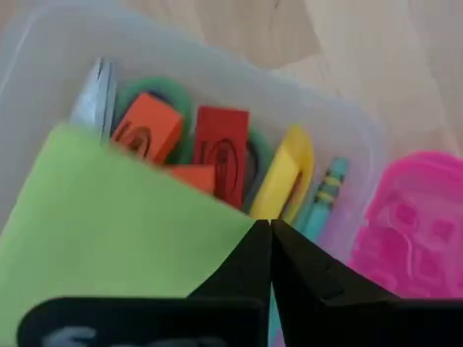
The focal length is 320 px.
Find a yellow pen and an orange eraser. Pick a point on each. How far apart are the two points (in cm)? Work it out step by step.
Yellow pen: pixel (293, 159), depth ≈ 12.0 cm
Orange eraser: pixel (148, 132), depth ≈ 11.2 cm
Difference in the image plane ≈ 5.3 cm
Depth difference = 12.0 - 11.2 = 0.8 cm
Straight-line distance = √(difference in the image plane² + depth difference²) = √(5.3² + 0.8²) = 5.4 cm
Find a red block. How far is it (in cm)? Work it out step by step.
Pixel: (221, 131)
Edges: (194, 154), (245, 158)
Size in pixels = √((245 - 194)² + (158 - 154)²) = 51 px
True size ≈ 1.9 cm
Distance from the camera = focal length · true size / size in pixels = 320 · 1.9 / 51 = 11.9 cm
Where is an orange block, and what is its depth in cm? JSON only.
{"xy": [195, 175], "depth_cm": 11.1}
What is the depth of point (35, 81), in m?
0.138
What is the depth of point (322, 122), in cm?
14.5
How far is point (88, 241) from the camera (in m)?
0.098
